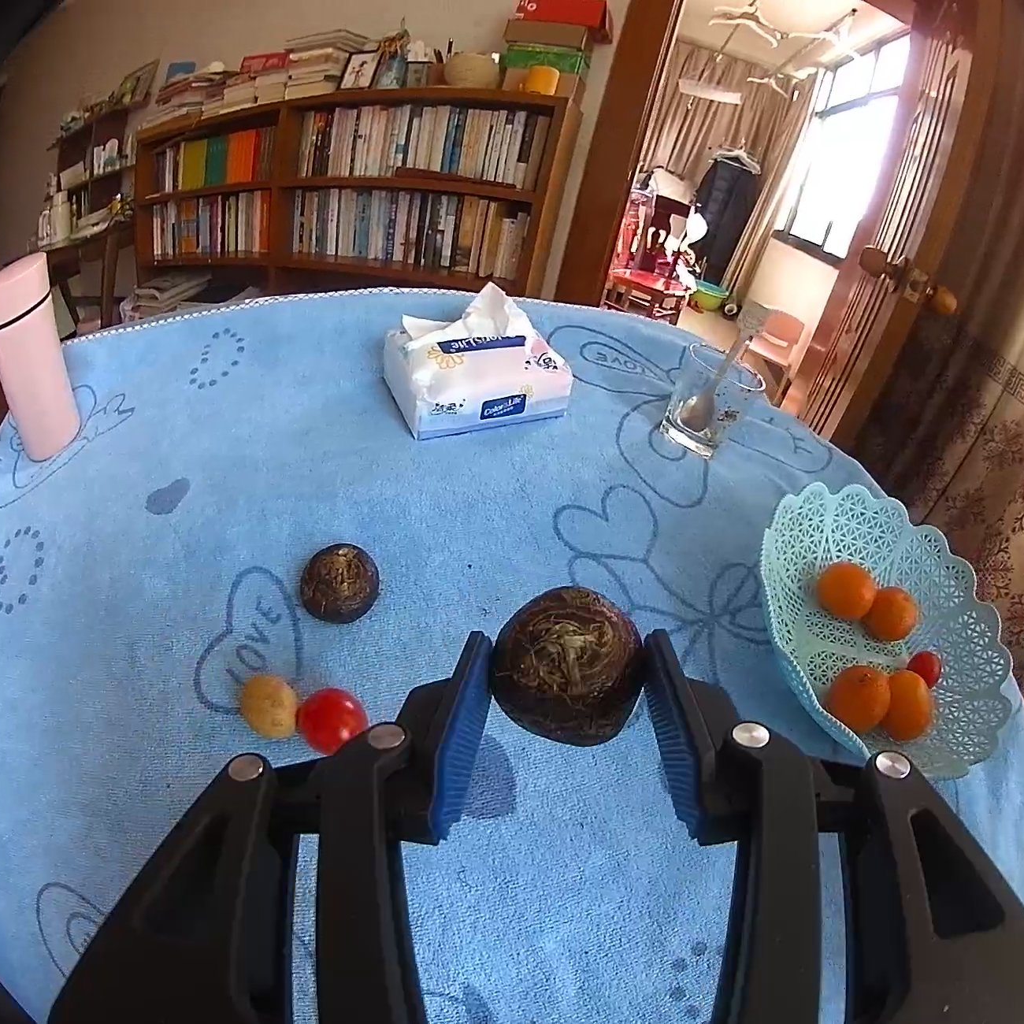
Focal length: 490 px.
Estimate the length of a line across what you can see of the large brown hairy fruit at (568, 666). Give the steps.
True span ≈ 4.0 cm
Edge pixels: (541, 735), (598, 592)
Span in the image = √((598 − 541)² + (735 − 592)²) = 154 px
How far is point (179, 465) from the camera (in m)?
0.25
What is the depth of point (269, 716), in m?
0.16
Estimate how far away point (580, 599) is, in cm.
12.7
